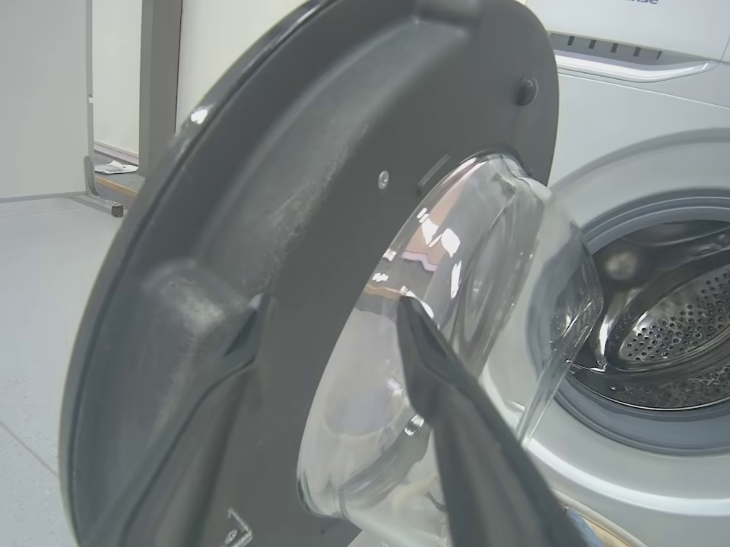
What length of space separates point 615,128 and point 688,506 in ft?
1.65

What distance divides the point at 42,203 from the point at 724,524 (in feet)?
7.74

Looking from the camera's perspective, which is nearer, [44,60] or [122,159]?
[44,60]

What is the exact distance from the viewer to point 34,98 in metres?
1.34

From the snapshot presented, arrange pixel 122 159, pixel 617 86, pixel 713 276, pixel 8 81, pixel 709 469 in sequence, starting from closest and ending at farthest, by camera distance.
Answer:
pixel 617 86 → pixel 709 469 → pixel 713 276 → pixel 8 81 → pixel 122 159

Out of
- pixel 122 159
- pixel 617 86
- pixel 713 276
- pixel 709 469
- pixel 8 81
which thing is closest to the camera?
pixel 617 86

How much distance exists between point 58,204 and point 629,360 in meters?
2.25

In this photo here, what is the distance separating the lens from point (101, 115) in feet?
6.32

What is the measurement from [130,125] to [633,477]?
93.31 inches

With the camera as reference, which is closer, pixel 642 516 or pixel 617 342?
pixel 642 516

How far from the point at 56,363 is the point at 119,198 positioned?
1154 mm

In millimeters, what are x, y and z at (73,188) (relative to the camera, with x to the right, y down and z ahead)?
(-1333, -391, 1617)

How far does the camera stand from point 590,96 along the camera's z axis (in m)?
0.42

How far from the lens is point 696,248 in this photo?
2.368ft

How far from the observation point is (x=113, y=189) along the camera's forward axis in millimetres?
1710

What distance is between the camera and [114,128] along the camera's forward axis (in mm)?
1948

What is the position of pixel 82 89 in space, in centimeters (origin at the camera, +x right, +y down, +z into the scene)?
(-116.8, -76.4, 144.4)

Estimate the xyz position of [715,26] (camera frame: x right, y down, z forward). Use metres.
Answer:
(0.351, -0.247, 0.363)

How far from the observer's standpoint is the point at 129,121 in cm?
188.2

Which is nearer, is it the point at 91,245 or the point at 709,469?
the point at 709,469

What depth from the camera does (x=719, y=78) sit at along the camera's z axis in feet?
1.22

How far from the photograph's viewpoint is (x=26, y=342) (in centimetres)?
84.1

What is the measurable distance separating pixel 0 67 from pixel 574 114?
72.08 inches
